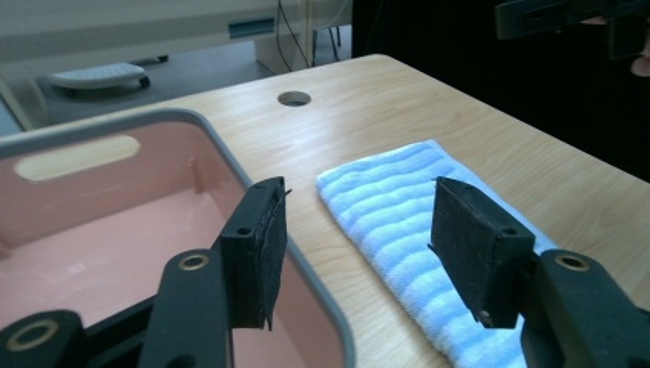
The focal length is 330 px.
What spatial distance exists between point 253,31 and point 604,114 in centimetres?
128.4

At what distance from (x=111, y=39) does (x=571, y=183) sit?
1.413 metres

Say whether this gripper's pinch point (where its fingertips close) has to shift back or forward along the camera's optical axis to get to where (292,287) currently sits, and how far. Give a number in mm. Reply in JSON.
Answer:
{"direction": "forward", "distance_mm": 79}

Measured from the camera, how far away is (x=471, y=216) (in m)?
0.080

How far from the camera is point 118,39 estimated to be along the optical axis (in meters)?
1.190

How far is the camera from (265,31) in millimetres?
1468

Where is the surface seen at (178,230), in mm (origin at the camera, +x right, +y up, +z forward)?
(-130, -41, 295)

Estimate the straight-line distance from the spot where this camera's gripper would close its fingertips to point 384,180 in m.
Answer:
0.231

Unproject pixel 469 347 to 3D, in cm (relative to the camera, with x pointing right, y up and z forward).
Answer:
(9.2, -10.4, 21.1)

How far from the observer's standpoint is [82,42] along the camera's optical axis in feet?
3.725

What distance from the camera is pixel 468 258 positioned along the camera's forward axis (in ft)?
0.268

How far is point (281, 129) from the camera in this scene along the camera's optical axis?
43.0 cm

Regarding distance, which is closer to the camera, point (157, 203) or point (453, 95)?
point (157, 203)

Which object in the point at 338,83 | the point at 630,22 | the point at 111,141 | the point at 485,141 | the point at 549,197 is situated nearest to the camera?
the point at 630,22

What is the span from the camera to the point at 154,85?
1744mm

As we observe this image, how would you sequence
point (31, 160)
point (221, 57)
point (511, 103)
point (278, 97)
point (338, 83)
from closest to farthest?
point (31, 160) < point (278, 97) < point (338, 83) < point (511, 103) < point (221, 57)

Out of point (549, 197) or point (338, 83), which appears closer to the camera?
point (549, 197)

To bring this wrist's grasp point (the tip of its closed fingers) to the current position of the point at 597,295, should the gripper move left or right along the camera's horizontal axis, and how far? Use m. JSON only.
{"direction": "right", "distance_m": 0.036}

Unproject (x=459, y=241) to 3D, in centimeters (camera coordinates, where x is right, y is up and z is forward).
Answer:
(3.5, -1.5, 8.6)

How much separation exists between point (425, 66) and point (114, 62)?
3.894 feet

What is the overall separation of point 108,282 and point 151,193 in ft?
0.294

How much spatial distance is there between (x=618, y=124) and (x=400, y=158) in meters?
0.816

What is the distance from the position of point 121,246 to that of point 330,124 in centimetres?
27.6

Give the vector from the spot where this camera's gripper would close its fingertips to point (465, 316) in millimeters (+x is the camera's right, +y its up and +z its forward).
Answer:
(86, -83, 112)

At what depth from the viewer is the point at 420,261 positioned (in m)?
0.258

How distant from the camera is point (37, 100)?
4.648 ft

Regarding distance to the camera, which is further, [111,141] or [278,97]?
[278,97]
